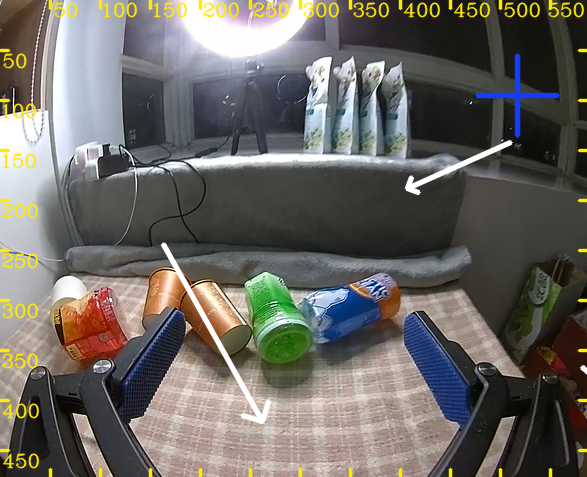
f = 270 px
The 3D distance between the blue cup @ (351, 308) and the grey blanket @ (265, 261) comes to 17.7 cm.
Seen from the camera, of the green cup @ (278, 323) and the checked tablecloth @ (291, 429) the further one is the green cup.
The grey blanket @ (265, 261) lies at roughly 42.5 cm from the camera.
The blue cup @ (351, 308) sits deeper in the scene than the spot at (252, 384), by 3.9 cm.
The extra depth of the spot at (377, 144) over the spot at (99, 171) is 11.7 cm.
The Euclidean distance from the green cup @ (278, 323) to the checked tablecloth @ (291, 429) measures 11.0 cm.
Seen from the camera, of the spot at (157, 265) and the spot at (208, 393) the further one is the spot at (157, 265).
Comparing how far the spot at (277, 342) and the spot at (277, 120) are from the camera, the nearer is the spot at (277, 342).
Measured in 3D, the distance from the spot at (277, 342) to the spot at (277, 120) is 106.8 cm.
